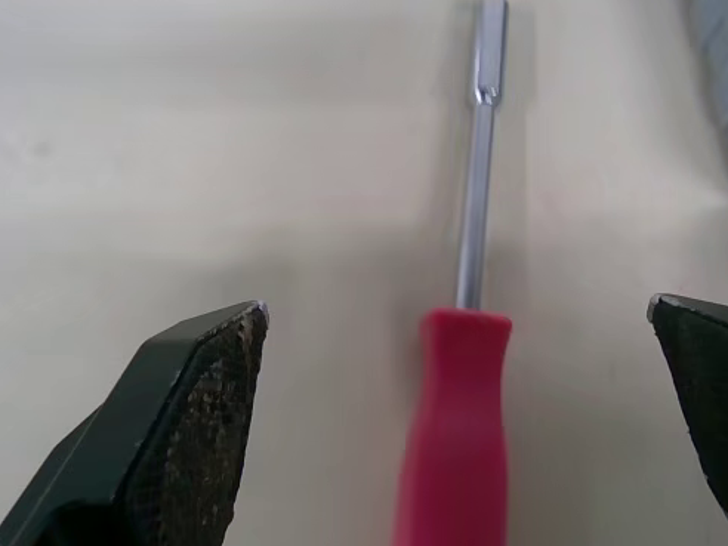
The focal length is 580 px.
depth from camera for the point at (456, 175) 13.3 cm
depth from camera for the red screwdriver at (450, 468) 10.1 cm
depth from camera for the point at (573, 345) 11.9 cm
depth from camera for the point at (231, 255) 12.6 cm
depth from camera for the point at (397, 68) 14.1 cm
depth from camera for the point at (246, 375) 9.2 cm
